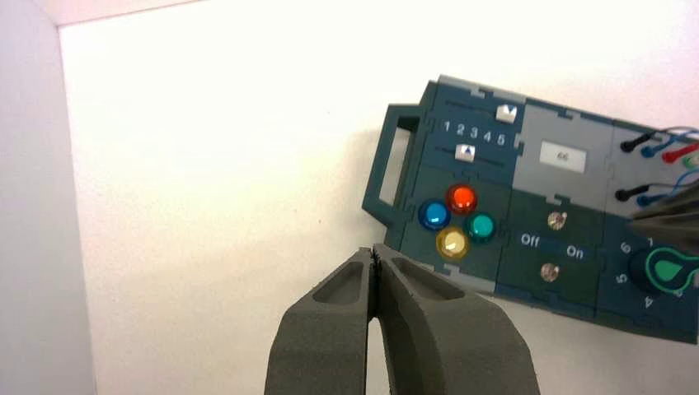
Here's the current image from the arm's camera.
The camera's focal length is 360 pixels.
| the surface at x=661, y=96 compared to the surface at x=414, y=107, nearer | the surface at x=414, y=107 |
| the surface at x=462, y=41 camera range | 20 in |
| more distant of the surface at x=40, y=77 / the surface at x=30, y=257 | the surface at x=40, y=77 |
